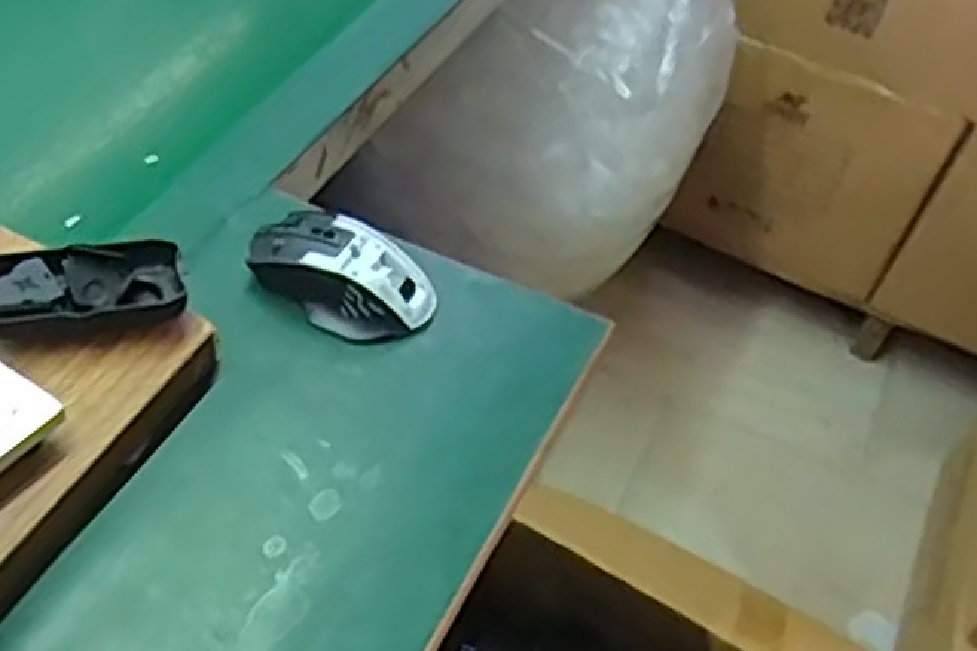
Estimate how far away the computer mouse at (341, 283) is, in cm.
63.7
